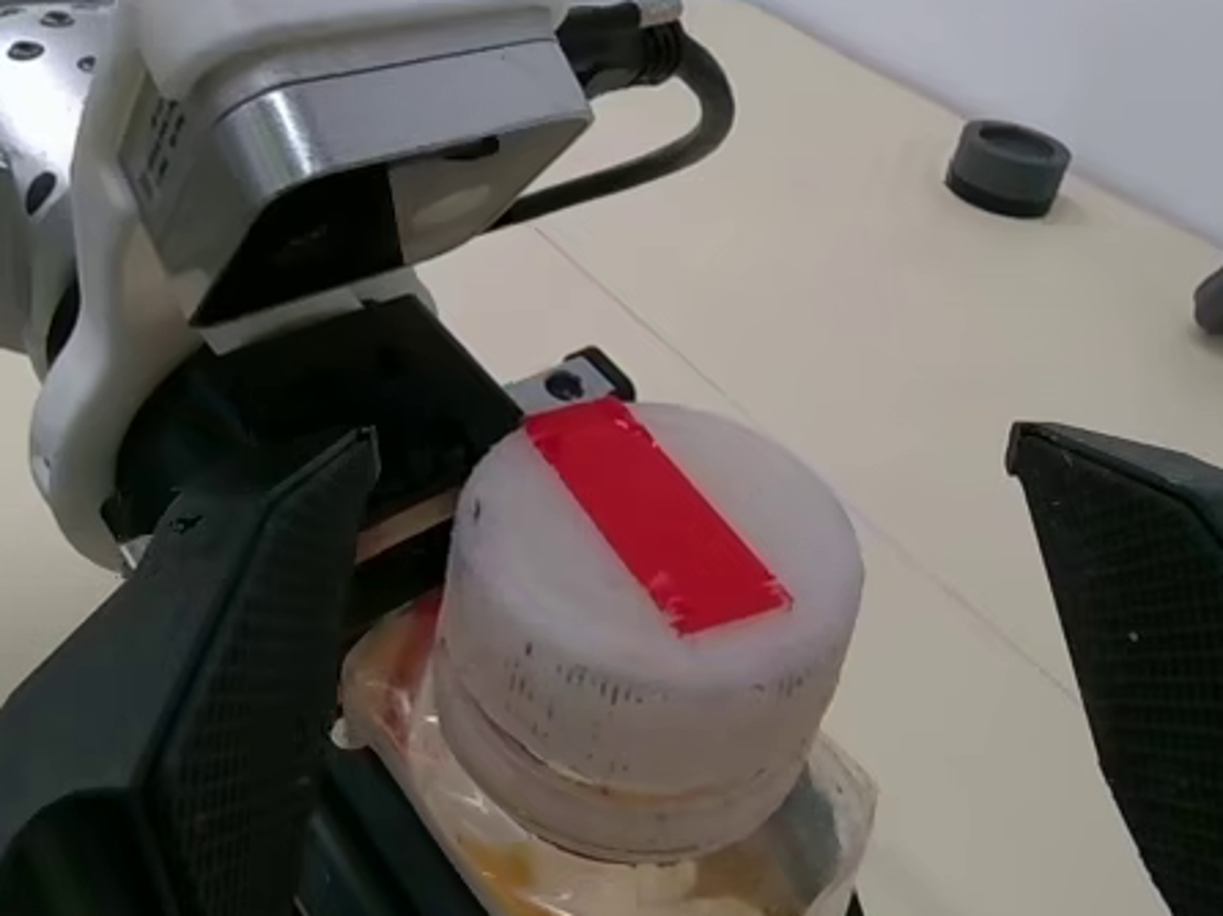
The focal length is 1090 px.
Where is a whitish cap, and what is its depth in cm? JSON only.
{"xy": [656, 577], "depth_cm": 9.8}
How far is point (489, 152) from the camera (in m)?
0.112
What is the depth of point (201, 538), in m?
0.076
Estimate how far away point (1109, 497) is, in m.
0.087
